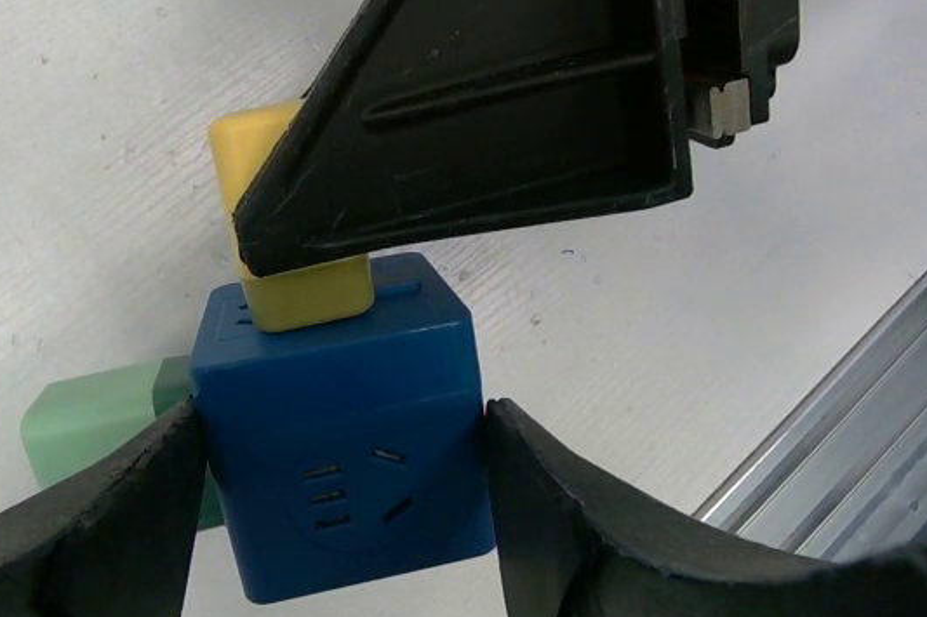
Teleop here, how wide is the blue cube socket so I can set the jaws?
[A] 55 millimeters [B] 38 millimeters
-> [A] 55 millimeters
Please tell me the depth of the blue cube socket as seen from the camera.
[A] 135 millimeters [B] 218 millimeters
-> [A] 135 millimeters
Could you estimate how far the yellow block is from the camera?
[A] 138 millimeters [B] 65 millimeters
-> [A] 138 millimeters
